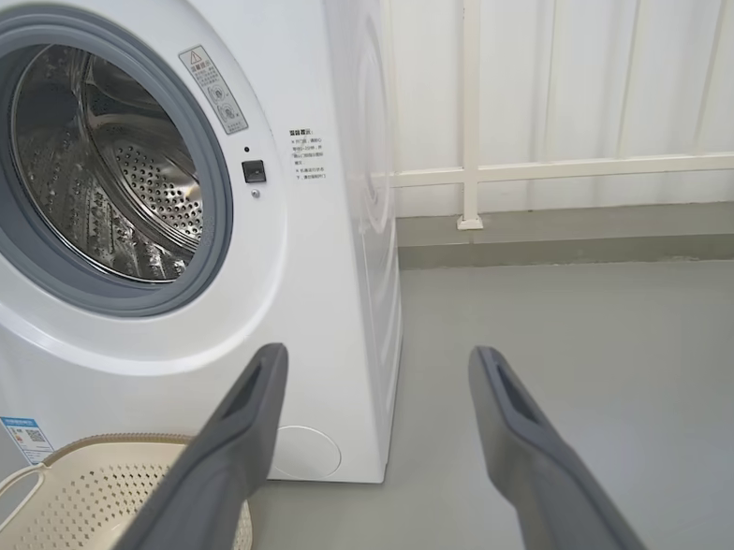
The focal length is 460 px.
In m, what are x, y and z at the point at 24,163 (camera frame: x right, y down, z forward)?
(-0.438, -0.143, 0.577)

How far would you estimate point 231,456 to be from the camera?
0.07 metres

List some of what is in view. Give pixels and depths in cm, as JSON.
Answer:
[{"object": "railing", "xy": [654, 167], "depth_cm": 115.3}]

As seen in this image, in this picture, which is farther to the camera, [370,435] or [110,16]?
[370,435]

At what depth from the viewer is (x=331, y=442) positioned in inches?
23.04

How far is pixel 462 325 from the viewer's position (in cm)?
97.9

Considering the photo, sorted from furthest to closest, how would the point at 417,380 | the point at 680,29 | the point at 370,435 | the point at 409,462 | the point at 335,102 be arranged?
the point at 680,29
the point at 417,380
the point at 409,462
the point at 370,435
the point at 335,102

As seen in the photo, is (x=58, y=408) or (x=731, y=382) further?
(x=731, y=382)

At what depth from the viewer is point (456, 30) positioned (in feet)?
3.58

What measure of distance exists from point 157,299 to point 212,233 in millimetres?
126

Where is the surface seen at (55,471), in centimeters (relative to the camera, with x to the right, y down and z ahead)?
(-39.4, 24.9, 56.5)

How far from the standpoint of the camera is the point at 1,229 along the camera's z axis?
521 mm

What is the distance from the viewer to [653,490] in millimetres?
586

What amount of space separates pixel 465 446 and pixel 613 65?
962 millimetres

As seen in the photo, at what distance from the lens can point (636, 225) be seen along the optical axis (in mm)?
1191

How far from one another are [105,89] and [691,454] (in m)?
1.01

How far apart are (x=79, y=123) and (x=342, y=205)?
530mm

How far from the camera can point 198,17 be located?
0.39 m
